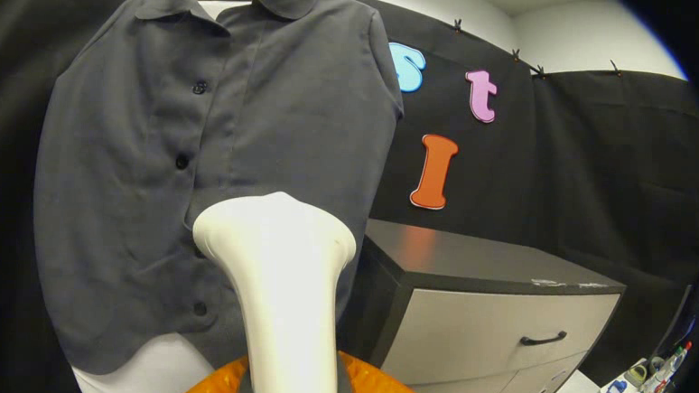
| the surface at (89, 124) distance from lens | 23.8 cm. |
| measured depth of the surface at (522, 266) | 44.9 cm. |
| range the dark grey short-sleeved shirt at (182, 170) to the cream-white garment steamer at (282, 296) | 25.1 cm. |
